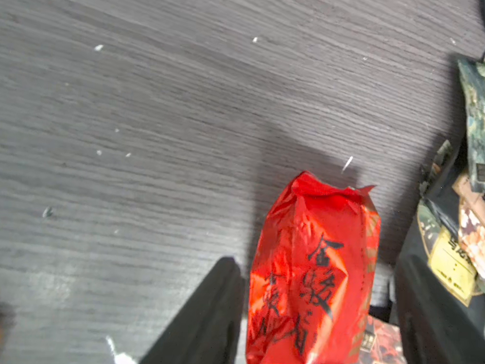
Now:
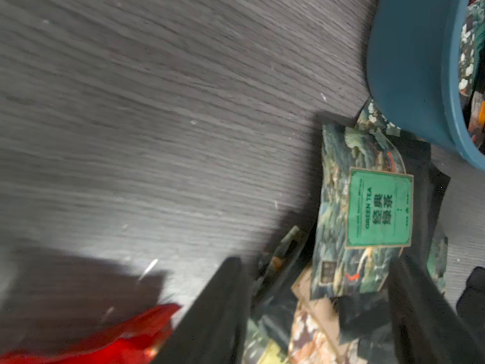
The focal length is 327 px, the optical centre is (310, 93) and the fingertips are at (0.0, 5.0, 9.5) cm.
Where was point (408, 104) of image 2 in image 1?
out of view
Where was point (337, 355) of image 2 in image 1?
out of view
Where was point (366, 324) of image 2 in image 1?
out of view
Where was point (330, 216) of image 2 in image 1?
[476, 128]
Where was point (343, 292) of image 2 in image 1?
out of view
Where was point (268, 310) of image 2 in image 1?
[437, 200]
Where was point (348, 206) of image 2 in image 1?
out of view
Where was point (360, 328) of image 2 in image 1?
out of view
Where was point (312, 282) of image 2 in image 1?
[470, 180]
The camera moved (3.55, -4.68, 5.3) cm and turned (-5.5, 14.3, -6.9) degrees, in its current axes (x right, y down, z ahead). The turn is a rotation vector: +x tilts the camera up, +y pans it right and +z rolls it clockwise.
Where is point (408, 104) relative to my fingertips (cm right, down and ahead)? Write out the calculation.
In image 1: out of view, so can't triangulate
Estimated depth ≈ 16.2 cm
Right of the camera = (x − centre x) × depth ÷ focal length = (408 − 310) × 16.2 ÷ 327 = 4.9 cm
Down from the camera = (y − centre y) × depth ÷ focal length = (104 − 93) × 16.2 ÷ 327 = 0.5 cm
From the fingertips = (right, down, depth) − fingertips = (4.9, 0.5, 16.2) − (0.0, 5.0, 9.5) = (4.9, -4.5, 6.7) cm
Is that point where the fingertips would close? no
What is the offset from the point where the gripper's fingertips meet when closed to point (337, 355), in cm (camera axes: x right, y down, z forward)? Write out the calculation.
In image 1: out of view, so can't triangulate
Estimated depth ≈ 16.0 cm
Right of the camera ≈ 1.3 cm
Down from the camera ≈ 12.0 cm
From the fingertips = (right, down, depth) − fingertips = (1.3, 12.0, 16.0) − (0.0, 5.0, 9.5) = (1.3, 7.0, 6.5) cm
Is that point where the fingertips would close? no
